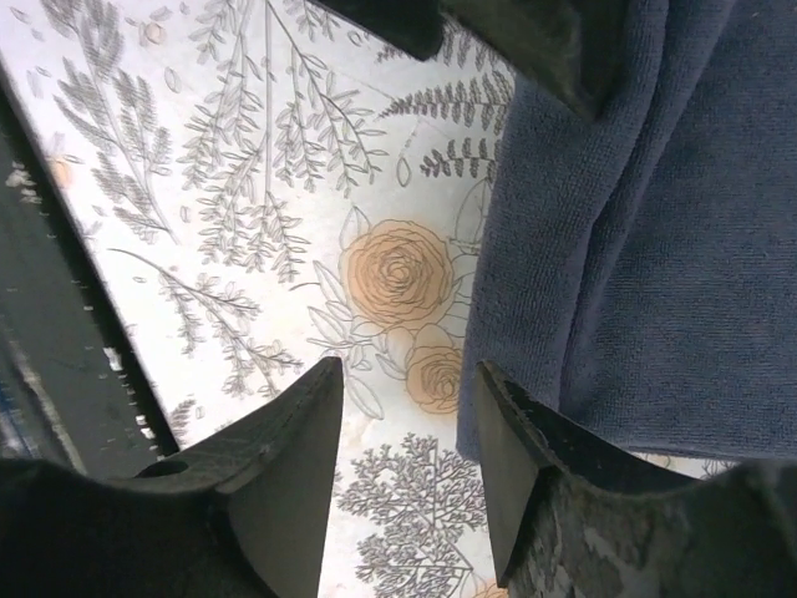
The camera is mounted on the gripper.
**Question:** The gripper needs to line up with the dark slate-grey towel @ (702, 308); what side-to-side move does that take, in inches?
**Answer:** right: 3.7 inches

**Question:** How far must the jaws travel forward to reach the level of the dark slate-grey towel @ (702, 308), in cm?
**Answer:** approx. 2.5 centimetres

